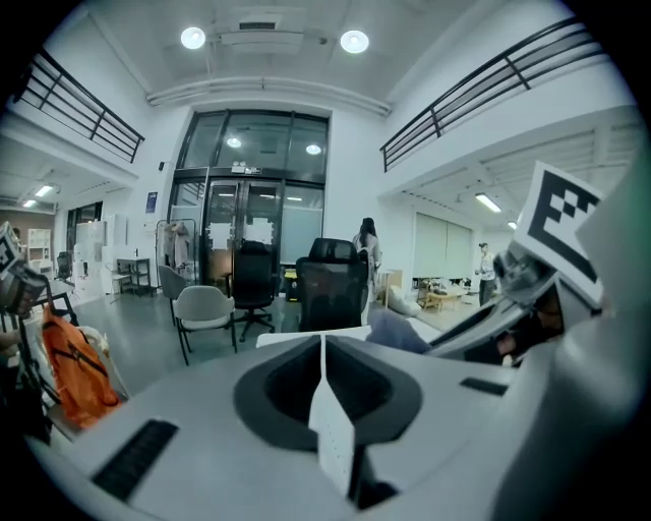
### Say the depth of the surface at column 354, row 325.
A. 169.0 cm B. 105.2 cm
B.

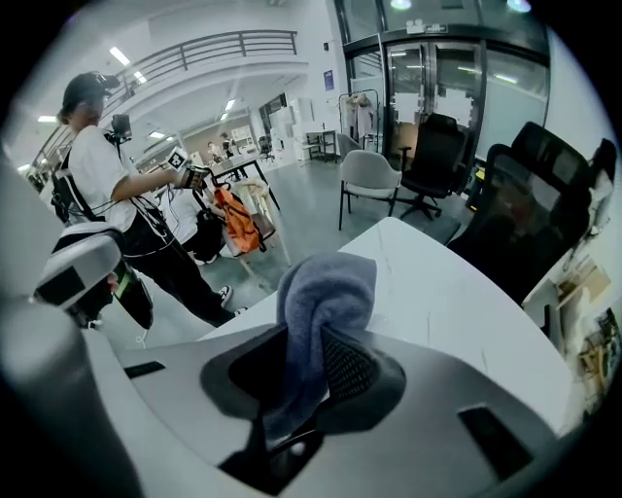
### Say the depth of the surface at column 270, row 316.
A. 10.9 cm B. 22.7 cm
B.

